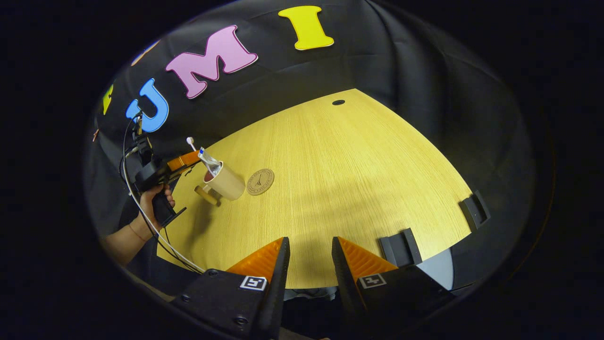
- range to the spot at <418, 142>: 271 millimeters
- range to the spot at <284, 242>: 128 millimeters
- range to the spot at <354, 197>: 264 millimeters
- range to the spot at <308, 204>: 296 millimeters
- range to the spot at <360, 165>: 308 millimeters
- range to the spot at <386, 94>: 571 millimeters
